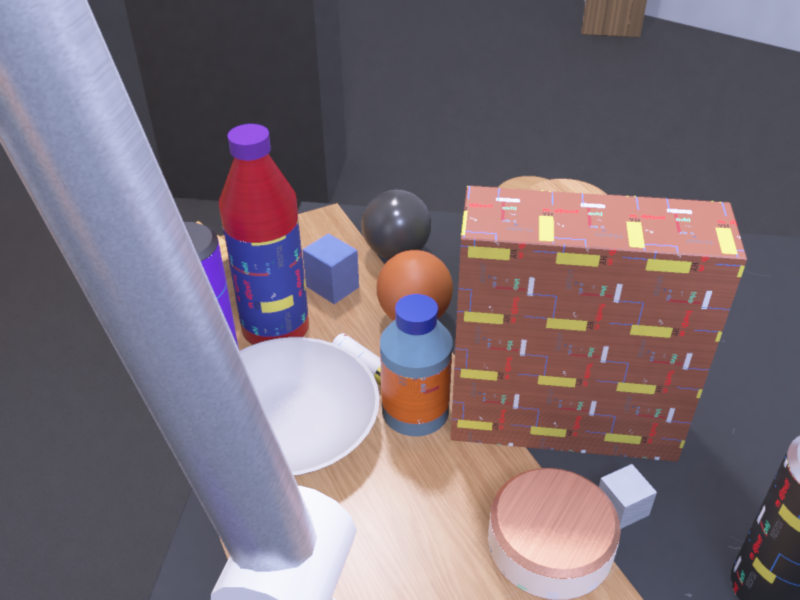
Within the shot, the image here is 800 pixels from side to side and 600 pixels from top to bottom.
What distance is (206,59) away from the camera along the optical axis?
1.90 m

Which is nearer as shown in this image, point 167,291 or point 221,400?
point 167,291

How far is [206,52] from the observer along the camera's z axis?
1.89 meters

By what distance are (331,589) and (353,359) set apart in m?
0.28

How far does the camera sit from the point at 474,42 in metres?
2.88

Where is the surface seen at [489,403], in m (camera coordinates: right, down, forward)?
(0.065, 0.076, 0.611)

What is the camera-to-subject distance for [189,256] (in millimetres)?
309

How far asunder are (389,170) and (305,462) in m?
1.72

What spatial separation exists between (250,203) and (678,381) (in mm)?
333

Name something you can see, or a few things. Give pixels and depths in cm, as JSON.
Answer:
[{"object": "bottle", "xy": [263, 241], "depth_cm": 64.6}]

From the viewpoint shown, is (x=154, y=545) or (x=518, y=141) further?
(x=518, y=141)

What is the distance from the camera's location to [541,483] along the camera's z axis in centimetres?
57.2

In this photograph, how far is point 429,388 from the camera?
0.61m

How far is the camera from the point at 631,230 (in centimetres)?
52.1

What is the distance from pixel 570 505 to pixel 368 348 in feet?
0.77

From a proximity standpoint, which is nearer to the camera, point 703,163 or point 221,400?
point 221,400

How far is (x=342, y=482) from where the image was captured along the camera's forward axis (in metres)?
0.62

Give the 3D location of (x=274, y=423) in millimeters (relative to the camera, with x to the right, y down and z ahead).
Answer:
(-98, 96, 654)
